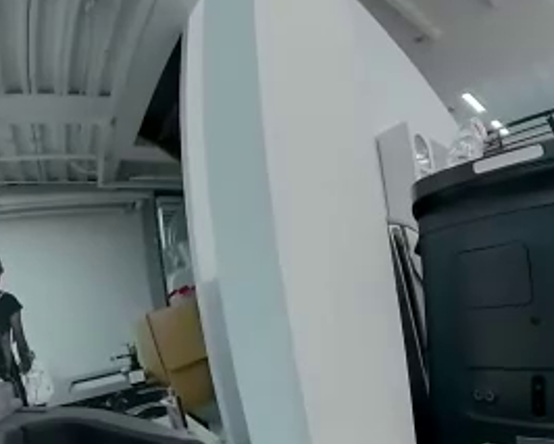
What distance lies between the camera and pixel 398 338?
1.609 ft

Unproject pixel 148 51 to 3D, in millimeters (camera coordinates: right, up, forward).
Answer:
(-791, 1047, 1935)

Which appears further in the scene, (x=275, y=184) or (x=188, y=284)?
(x=188, y=284)

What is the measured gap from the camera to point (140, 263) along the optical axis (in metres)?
3.52

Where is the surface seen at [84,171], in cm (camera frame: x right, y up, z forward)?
(-213.5, 63.0, 353.1)

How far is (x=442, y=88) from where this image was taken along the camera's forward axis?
18.592 ft

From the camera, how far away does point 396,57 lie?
2670 millimetres

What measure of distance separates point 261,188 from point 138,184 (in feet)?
10.96

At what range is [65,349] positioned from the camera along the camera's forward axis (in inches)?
116.71

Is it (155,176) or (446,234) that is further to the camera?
(155,176)

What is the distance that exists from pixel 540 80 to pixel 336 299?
21.192 ft

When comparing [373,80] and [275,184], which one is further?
[373,80]

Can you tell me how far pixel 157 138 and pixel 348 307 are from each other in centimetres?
282.0

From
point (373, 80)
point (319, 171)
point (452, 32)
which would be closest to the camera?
point (319, 171)

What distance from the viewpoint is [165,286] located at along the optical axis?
7.046 feet

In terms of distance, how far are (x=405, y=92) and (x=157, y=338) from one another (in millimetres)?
2557

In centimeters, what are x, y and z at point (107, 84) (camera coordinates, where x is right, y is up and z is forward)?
(-131.2, 108.9, 244.7)

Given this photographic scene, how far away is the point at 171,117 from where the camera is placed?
8.641ft

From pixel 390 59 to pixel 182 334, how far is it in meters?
2.64

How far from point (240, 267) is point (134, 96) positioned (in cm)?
226.8

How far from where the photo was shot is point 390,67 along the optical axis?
2546mm

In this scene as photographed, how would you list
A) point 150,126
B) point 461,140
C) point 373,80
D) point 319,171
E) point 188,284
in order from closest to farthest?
point 319,171 → point 461,140 → point 188,284 → point 373,80 → point 150,126

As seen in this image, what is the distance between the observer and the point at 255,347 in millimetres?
463
